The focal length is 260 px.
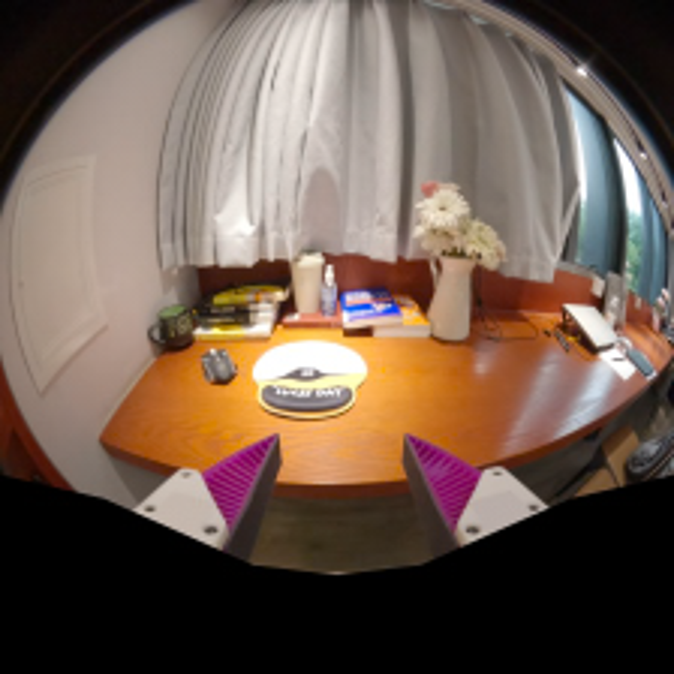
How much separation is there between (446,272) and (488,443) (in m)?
0.425

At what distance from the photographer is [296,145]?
0.482 metres

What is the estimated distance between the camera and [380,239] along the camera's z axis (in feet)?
2.012

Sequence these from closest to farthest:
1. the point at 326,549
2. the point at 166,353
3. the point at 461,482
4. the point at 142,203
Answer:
1. the point at 461,482
2. the point at 142,203
3. the point at 166,353
4. the point at 326,549

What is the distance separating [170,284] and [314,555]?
1.080 metres

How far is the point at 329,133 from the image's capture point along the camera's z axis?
0.493 m

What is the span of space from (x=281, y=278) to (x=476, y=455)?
71.4 cm

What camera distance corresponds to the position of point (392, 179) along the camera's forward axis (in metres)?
0.532

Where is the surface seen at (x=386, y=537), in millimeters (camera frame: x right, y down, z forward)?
(201, 821, 824)

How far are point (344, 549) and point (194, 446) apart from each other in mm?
839

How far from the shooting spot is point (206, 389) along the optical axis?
0.469 metres

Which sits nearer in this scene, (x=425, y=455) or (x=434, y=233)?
(x=425, y=455)

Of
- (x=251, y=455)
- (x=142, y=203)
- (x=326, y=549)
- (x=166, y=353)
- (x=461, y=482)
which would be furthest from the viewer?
(x=326, y=549)

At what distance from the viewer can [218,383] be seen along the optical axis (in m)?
0.488

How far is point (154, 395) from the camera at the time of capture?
0.436 m

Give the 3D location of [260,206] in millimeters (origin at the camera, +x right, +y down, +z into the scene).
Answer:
(-172, -289, 517)

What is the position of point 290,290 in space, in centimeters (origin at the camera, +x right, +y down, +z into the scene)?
(-14.5, -14.1, 79.2)

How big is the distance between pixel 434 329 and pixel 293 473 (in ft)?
1.651

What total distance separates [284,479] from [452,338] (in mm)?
532

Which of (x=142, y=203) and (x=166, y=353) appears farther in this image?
(x=166, y=353)

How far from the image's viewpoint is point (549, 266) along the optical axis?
0.647 m

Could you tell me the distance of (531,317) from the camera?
813 mm

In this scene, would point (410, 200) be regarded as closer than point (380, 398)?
No
